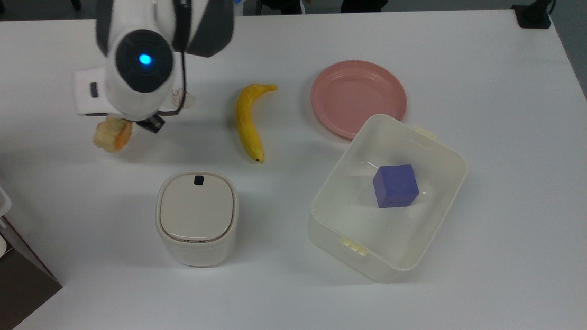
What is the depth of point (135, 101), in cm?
58.6
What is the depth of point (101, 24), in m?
0.586
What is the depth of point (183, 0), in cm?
59.7
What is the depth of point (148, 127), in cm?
82.3
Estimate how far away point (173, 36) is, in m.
0.613
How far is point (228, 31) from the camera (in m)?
0.634
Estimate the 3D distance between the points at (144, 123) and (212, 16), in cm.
28.8
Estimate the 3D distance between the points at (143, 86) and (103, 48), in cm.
9.2
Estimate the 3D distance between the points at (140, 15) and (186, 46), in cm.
8.5
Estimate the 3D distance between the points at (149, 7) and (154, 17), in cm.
1.8
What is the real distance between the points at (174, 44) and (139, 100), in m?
0.099
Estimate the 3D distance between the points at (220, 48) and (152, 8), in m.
0.111
